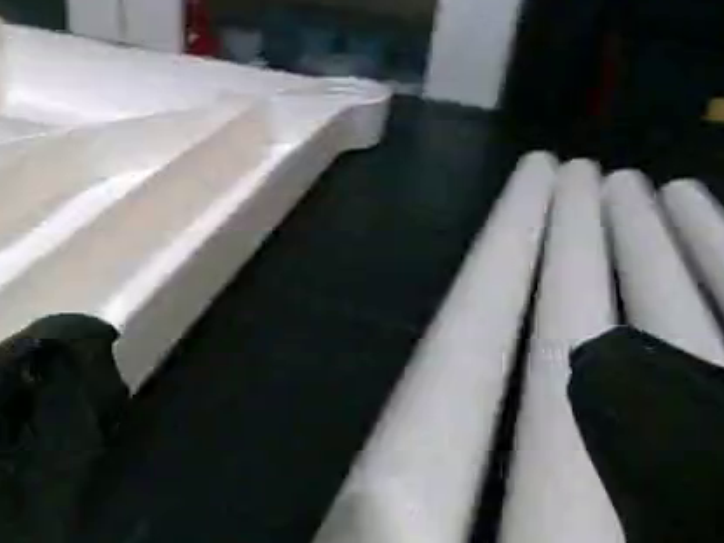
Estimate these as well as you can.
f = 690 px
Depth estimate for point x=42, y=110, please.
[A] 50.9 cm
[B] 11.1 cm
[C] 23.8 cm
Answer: A
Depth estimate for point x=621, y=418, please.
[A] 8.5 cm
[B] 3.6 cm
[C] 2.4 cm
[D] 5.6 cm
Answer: A
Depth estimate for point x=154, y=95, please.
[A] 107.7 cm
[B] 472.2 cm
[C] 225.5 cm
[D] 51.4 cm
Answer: D
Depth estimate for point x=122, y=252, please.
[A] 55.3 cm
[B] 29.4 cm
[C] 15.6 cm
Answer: B
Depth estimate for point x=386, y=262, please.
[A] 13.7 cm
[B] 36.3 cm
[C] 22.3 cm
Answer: B
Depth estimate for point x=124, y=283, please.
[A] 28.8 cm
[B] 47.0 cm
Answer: A
